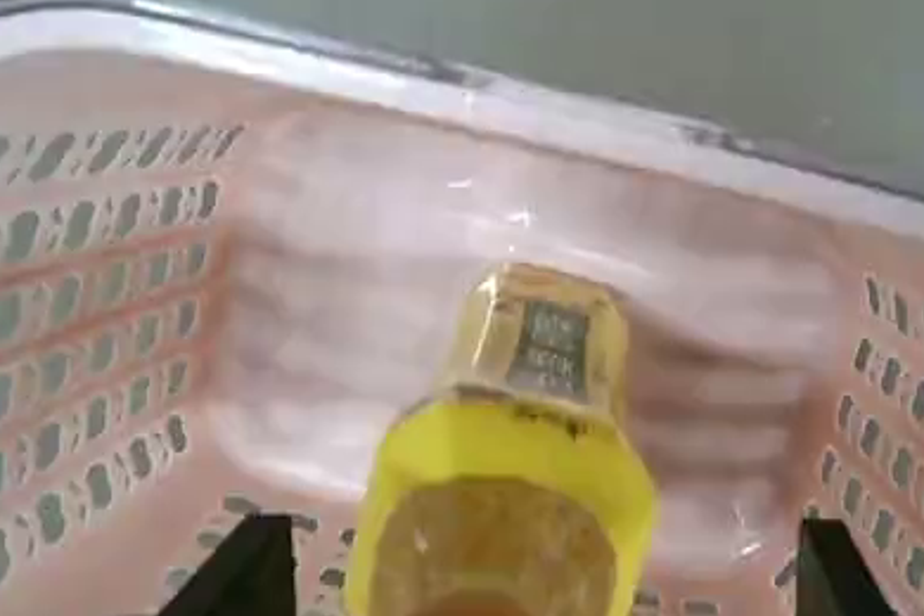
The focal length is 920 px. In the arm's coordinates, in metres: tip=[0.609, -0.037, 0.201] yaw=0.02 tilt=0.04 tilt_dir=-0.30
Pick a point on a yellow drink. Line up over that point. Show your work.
Yellow drink: pixel (501, 522)
Where the gripper would land: (553, 484)
Error right in the image ≈ -0.010 m
Error up in the image ≈ -0.004 m
Image right, in the arm's axes = (cos(yaw), sin(yaw)) = (cos(0.02), sin(0.02)) = (1.000, 0.020)
Image up, in the arm's axes = (-sin(yaw), cos(yaw)) = (-0.020, 1.000)
Move = error right × image right + error up × image up = -0.010 × (1.000, 0.020) + (-0.004) × (-0.020, 1.000) = (-0.010, -0.004) m
Target = tip + move = (0.609, -0.037) + (-0.010, -0.004) = (0.599, -0.041) m
Distance to move = √((-0.010)² + (-0.004)²) = 0.011 m
Lined up before moving (within 0.02 m)? 0.011 < 0.02, so yes
